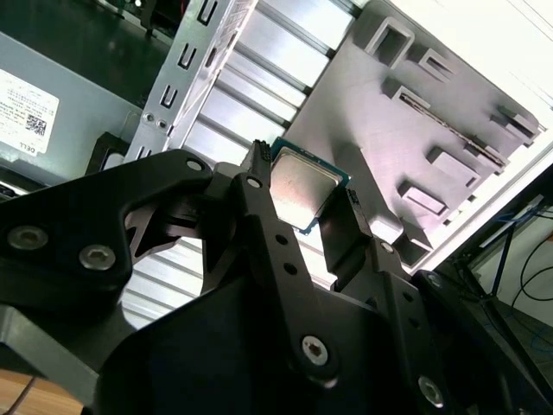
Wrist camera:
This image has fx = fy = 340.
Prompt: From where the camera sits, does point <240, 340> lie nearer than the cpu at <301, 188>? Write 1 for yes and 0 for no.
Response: 1

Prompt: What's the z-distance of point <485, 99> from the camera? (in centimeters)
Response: around 33.1 cm

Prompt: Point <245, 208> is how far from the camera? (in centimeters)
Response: around 9.6 cm

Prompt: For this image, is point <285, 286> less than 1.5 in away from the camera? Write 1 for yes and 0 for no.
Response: 0

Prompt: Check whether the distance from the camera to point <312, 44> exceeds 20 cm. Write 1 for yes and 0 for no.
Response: 1

